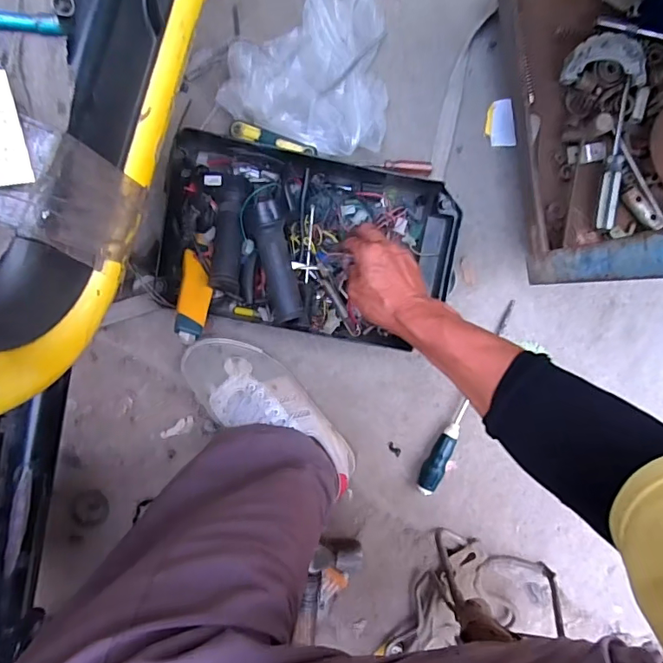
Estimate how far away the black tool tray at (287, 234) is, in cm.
60.2
